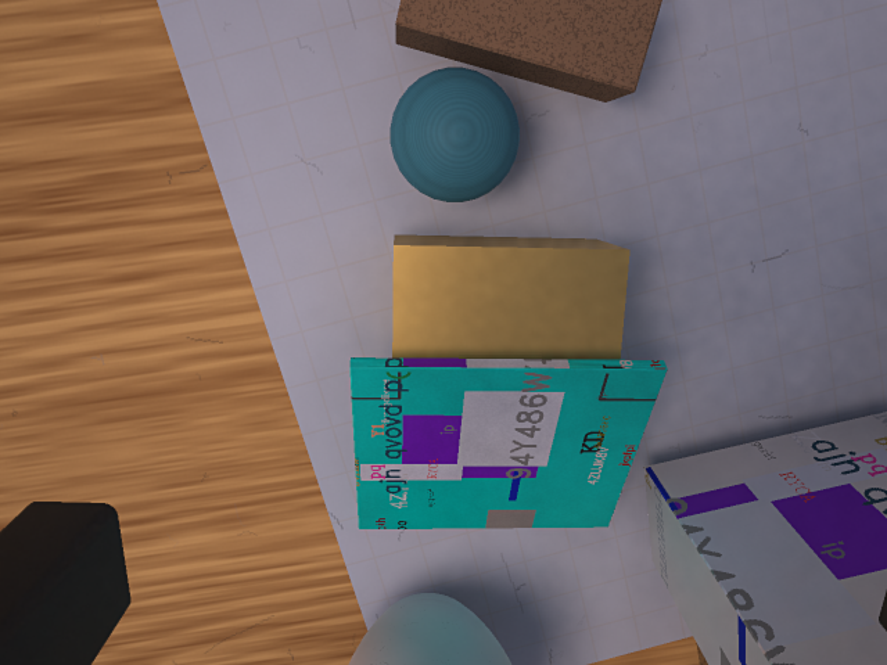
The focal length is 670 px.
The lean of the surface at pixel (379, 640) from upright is 10 degrees.
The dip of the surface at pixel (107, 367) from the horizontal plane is 0 degrees.
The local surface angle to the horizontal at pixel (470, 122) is 11 degrees.
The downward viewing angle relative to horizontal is 76 degrees.
